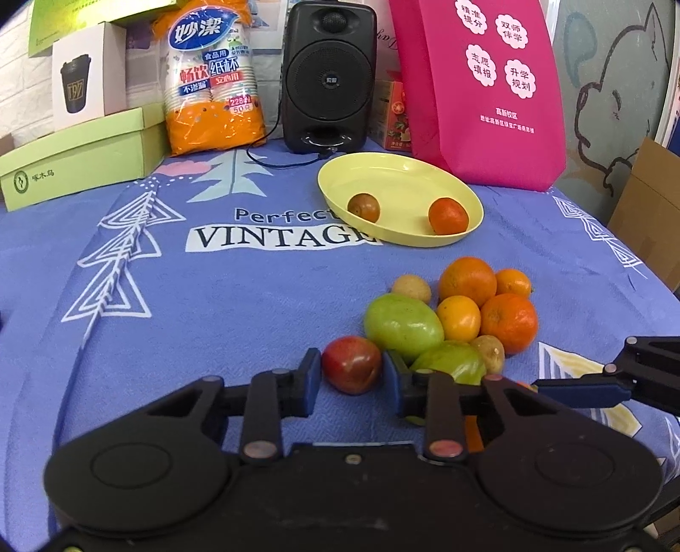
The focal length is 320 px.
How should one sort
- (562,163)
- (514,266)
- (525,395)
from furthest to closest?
(562,163)
(514,266)
(525,395)

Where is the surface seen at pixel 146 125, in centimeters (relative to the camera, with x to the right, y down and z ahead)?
(-25.7, -19.4, 30.0)

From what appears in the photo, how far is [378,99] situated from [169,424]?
536 millimetres

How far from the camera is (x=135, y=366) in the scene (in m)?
0.15

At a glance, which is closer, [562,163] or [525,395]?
[525,395]

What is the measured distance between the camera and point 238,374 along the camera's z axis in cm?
16.4

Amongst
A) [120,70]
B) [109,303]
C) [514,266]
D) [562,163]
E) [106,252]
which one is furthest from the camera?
[562,163]

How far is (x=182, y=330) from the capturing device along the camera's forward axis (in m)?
0.18

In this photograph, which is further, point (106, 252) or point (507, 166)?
point (507, 166)

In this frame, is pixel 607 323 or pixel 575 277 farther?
pixel 575 277

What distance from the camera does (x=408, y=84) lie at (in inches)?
15.42

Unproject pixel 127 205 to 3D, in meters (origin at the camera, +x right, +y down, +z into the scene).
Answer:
(-0.246, -0.082, 0.277)

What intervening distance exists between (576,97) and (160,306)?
3.258ft

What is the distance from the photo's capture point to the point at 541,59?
1.272 ft

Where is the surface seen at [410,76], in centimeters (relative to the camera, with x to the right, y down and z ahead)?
(8.4, -29.3, 38.1)

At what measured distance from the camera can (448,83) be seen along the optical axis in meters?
0.35

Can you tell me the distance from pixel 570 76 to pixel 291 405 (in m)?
0.94

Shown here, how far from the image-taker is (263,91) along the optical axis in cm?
46.0

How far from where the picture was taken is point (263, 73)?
0.44 m

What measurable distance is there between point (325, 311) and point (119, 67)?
0.50 metres

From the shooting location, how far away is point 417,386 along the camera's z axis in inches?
4.20

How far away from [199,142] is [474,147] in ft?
1.28

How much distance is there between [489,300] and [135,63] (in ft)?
1.97
